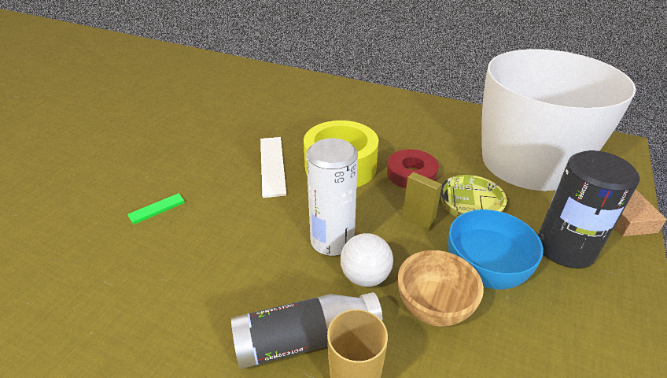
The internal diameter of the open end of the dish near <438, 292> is 0.075 m.
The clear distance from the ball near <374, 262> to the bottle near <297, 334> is 0.015 m.
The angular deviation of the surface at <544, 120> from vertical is 4 deg.
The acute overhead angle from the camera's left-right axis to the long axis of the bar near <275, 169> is 82 deg.
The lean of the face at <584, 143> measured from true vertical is 7 deg.
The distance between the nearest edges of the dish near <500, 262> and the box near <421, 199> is 0.026 m.
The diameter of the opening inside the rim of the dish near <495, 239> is 0.097 m.
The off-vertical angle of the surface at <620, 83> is 2 deg.
